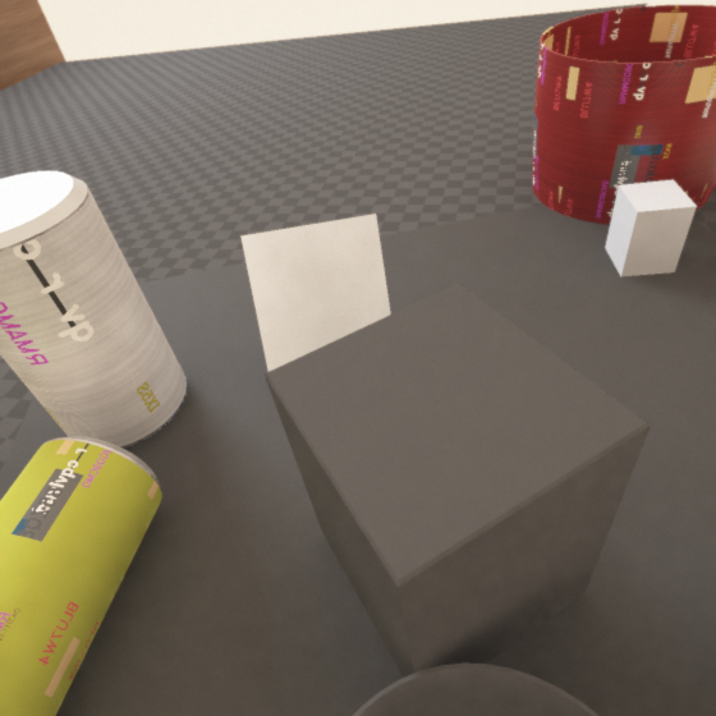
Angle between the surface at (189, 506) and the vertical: 90°
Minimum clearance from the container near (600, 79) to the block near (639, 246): 0.02 m
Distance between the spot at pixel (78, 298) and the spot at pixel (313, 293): 0.11 m
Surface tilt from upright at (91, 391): 0°
